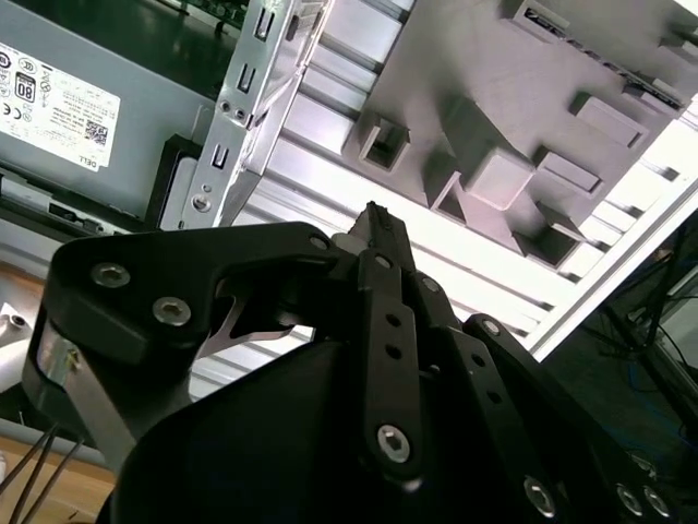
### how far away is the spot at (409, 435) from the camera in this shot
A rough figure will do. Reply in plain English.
The range from the camera to the spot at (409, 435) is 7 cm.

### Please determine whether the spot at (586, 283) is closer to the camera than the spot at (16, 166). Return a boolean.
False

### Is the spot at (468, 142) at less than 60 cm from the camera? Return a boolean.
True

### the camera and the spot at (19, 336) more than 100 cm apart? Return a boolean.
False

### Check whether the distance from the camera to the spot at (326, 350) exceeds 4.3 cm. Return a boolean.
True

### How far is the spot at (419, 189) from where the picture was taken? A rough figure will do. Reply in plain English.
In this image, the depth of the spot at (419, 189) is roughly 38 cm.

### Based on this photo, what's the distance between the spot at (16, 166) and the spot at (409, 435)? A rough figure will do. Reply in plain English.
The segment joining the spot at (16, 166) and the spot at (409, 435) has a length of 25 cm.

